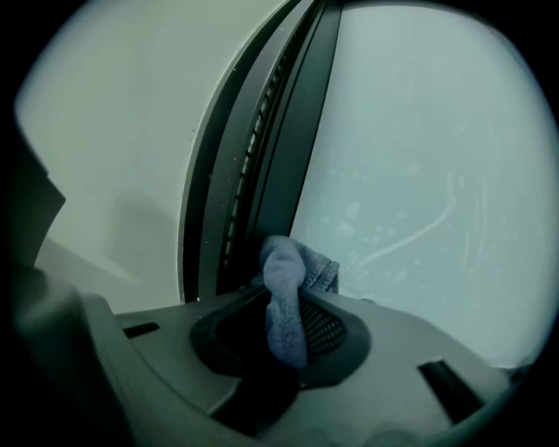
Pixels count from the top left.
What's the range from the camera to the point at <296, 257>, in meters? Approx. 0.109 meters
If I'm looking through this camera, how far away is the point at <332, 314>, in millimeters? Approx. 62 millimeters
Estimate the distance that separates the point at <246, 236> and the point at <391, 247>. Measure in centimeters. Approx. 12.8 centimeters
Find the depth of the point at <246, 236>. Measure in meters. Approx. 0.113 meters
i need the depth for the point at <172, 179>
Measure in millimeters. Approx. 120 millimeters
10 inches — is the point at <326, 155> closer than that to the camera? Yep
